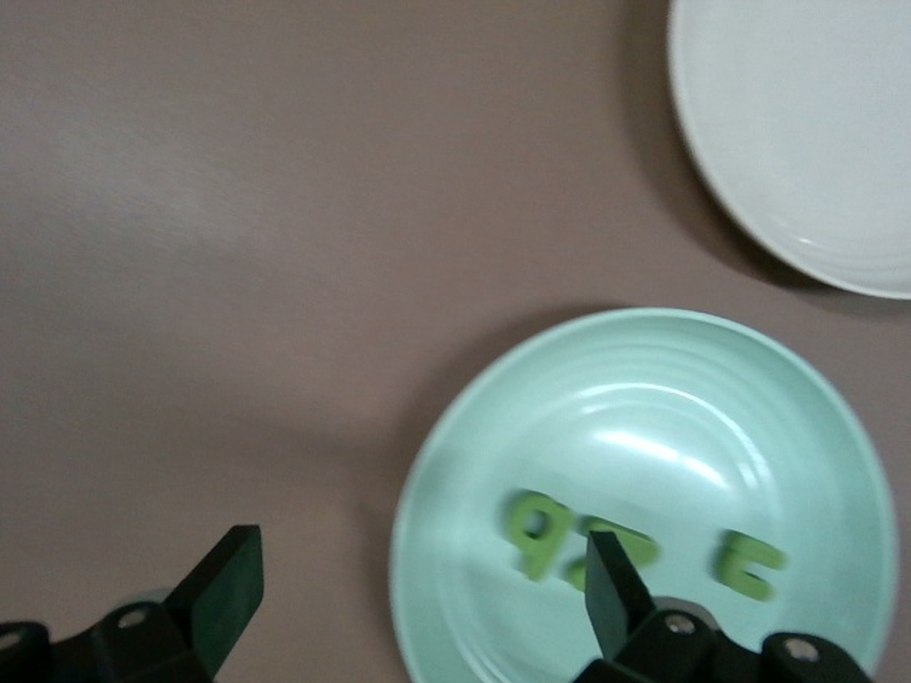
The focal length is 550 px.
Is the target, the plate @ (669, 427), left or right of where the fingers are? right
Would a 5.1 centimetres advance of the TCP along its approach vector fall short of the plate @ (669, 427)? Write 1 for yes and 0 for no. 1
